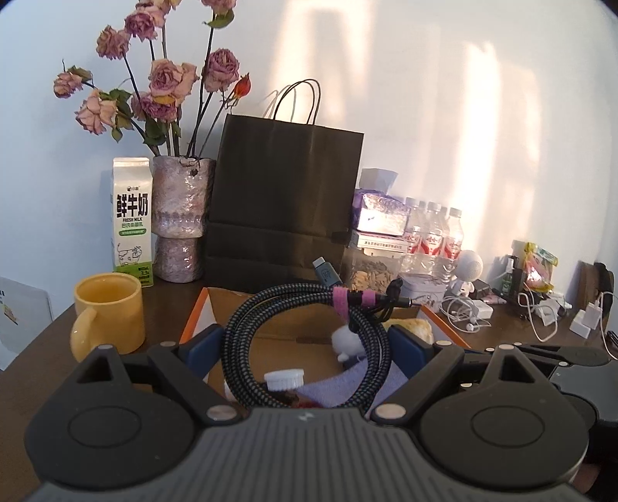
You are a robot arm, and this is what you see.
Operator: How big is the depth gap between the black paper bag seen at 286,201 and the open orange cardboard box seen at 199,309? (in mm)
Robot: Approximately 189 mm
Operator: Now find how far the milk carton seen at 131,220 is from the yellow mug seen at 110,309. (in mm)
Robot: Approximately 214 mm
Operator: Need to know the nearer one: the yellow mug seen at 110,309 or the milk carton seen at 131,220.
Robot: The yellow mug
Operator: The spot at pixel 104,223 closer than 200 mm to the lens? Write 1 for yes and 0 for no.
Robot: 0
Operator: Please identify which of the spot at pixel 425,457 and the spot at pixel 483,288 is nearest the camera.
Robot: The spot at pixel 425,457
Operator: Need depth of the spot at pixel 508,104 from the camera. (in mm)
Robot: Approximately 587 mm
